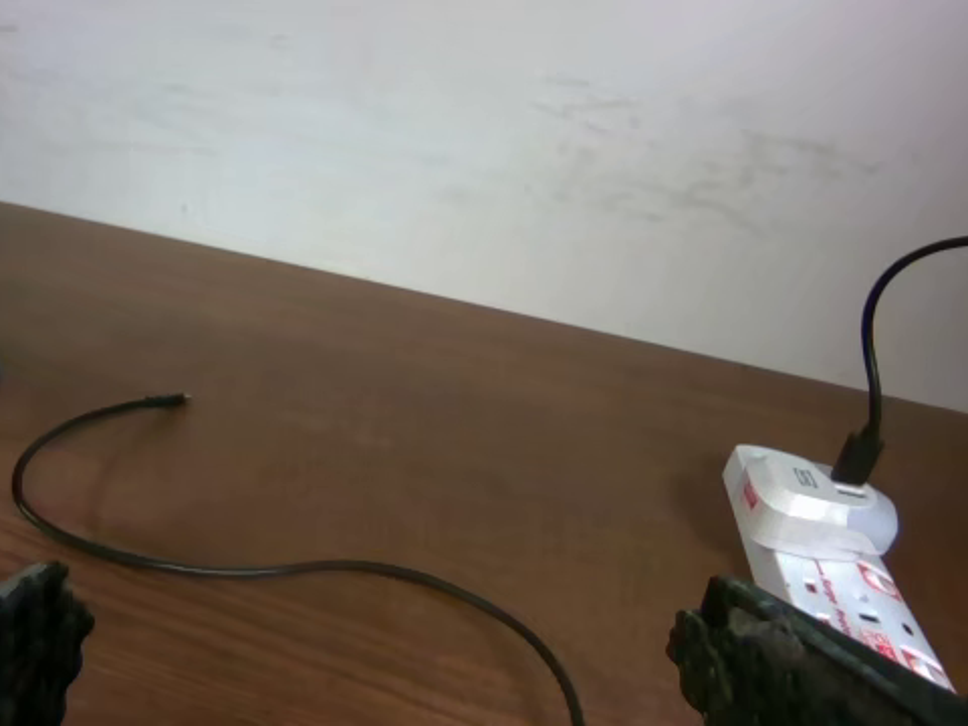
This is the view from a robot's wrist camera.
the white adapter located at (819, 525) left or right of hand	Right.
the white adapter located at (819, 525) approach depth from fingertips	19.0 cm.
